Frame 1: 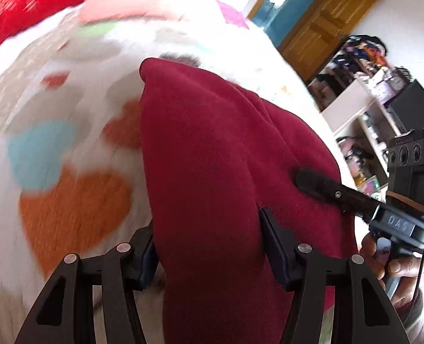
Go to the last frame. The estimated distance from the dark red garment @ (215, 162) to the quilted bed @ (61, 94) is 24.0 centimeters.
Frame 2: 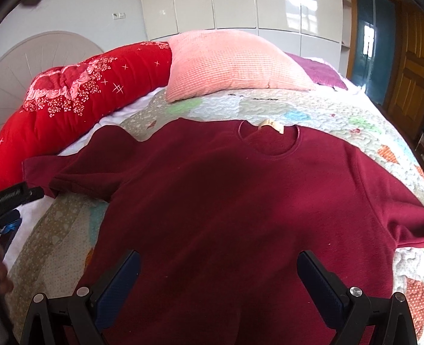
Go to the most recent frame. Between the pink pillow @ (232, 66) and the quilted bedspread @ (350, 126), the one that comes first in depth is the quilted bedspread.
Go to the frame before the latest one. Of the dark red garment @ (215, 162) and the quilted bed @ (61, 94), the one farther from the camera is the quilted bed.
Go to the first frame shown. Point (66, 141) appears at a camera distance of 16.2 centimeters.
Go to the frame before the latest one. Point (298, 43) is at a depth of 220.7 centimeters.
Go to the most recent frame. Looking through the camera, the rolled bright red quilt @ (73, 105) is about 35.3 centimeters away.
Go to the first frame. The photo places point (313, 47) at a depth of 196.7 centimeters.
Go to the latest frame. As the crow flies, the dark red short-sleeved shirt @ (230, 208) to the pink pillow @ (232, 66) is 38.4 centimeters.
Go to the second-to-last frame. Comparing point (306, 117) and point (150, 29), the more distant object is point (306, 117).
